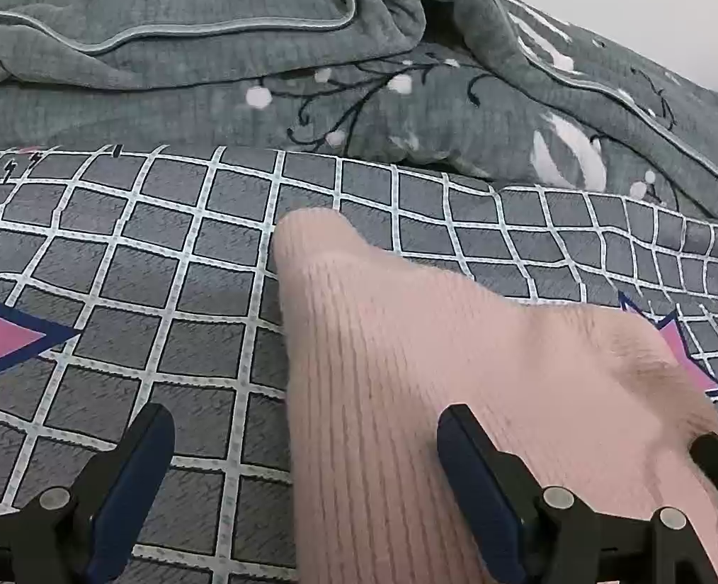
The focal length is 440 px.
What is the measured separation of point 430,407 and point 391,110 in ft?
0.849

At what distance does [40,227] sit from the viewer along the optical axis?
203 millimetres

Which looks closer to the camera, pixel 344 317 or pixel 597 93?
pixel 344 317

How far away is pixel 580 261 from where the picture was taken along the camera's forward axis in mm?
300

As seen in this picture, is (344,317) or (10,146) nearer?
(344,317)

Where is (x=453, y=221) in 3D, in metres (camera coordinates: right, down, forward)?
(0.071, -0.052, 0.315)

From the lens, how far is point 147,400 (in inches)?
6.45

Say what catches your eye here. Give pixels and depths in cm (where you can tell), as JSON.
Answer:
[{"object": "pink ribbed knit garment", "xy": [425, 371]}, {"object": "rumpled grey-green quilt", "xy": [241, 74], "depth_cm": 29.7}, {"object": "grey checked sheet", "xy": [143, 287], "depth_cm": 20.6}]

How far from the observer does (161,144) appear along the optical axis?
27.8cm

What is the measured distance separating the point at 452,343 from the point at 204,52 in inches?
11.07

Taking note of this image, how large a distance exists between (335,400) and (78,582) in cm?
8.9

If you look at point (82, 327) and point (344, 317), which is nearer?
point (344, 317)

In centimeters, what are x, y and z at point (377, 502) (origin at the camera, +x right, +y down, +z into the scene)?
(0.6, 5.4, 10.3)

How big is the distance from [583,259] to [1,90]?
49.5cm

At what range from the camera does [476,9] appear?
11.91 inches

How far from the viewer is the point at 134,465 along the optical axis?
8.3 centimetres

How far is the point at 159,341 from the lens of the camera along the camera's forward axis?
189 millimetres

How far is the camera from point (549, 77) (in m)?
0.340
